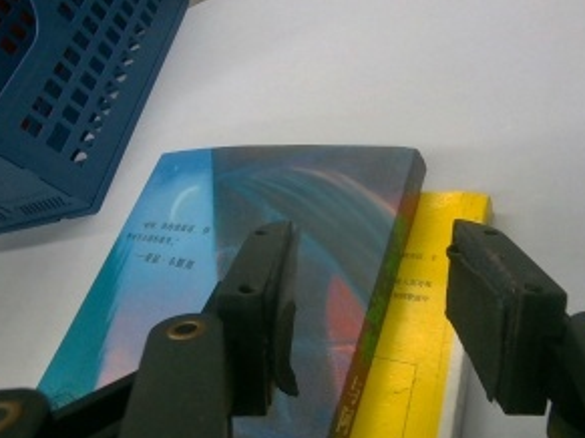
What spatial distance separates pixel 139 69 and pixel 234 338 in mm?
379

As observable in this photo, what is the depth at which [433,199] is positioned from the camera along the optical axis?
0.175m

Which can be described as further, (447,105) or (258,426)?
(447,105)

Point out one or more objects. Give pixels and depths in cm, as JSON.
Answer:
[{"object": "teal book", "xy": [181, 230], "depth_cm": 22.2}]

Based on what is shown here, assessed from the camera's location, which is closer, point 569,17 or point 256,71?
point 569,17

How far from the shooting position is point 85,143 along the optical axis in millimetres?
367

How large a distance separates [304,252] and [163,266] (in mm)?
80

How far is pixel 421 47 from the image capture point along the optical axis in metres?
0.248

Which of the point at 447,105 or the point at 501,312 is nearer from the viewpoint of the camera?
the point at 501,312

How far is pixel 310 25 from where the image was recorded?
322mm

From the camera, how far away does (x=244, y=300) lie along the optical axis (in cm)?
7.3

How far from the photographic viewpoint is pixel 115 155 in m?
0.365

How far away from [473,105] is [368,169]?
2.91 inches

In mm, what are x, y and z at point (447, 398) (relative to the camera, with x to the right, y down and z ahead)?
(51, 59, 138)

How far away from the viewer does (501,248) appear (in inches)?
3.19

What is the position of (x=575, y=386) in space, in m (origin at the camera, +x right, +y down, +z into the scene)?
(0.042, 0.025, 0.061)

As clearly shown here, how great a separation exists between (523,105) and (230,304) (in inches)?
7.07

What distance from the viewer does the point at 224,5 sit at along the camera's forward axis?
0.416m
